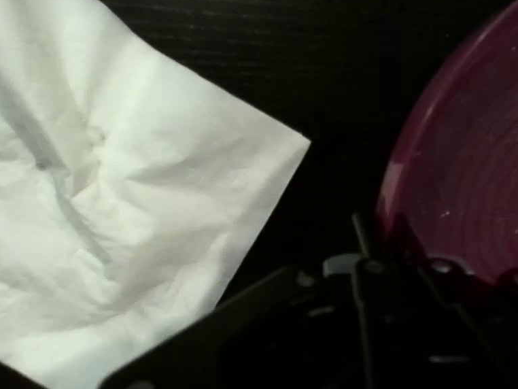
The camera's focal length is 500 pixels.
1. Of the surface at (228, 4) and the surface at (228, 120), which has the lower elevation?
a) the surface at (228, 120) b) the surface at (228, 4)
b
